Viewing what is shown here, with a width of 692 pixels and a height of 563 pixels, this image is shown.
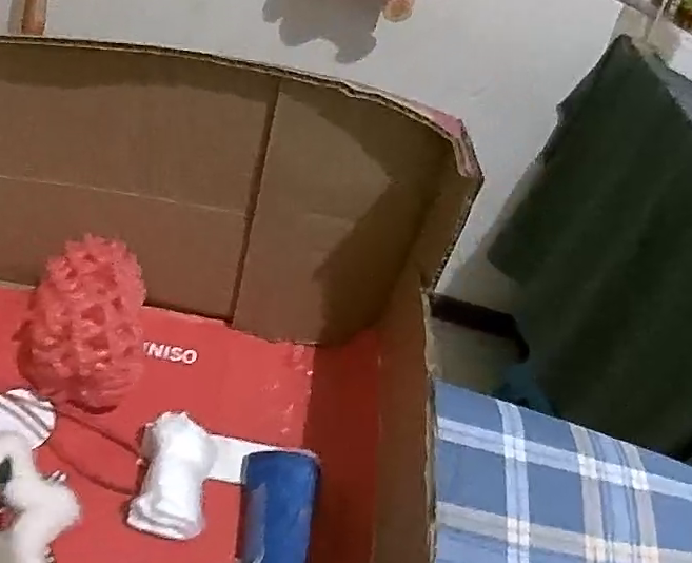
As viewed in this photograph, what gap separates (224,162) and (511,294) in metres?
1.221

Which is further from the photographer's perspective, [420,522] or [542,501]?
[542,501]

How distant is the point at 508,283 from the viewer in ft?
4.541

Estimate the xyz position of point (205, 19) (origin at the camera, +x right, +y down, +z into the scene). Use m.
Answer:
(-0.213, -0.457, 1.039)

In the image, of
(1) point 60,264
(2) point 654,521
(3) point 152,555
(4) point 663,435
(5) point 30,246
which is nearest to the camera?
(3) point 152,555

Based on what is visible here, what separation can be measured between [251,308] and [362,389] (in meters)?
0.065

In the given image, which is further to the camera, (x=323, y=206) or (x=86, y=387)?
(x=323, y=206)

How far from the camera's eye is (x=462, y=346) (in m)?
1.438

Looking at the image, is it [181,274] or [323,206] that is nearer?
[323,206]

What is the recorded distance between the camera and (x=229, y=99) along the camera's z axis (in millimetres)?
239

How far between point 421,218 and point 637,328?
63.0 cm

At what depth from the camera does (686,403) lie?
64.4cm

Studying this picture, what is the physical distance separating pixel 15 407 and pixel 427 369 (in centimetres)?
17.5

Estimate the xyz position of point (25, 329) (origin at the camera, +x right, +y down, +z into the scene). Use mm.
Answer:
(-137, 17, 257)

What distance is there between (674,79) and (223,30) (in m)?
0.733

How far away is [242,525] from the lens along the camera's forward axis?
24.7 centimetres

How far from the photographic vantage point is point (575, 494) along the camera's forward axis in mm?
312

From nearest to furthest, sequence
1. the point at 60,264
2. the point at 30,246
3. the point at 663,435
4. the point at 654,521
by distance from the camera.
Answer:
1. the point at 60,264
2. the point at 30,246
3. the point at 654,521
4. the point at 663,435

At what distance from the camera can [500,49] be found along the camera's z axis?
105.2 cm

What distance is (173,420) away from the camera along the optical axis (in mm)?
245

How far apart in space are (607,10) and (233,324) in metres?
0.974

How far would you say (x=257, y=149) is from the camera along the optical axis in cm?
25.4

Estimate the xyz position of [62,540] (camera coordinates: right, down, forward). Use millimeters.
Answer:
(-108, 98, 218)
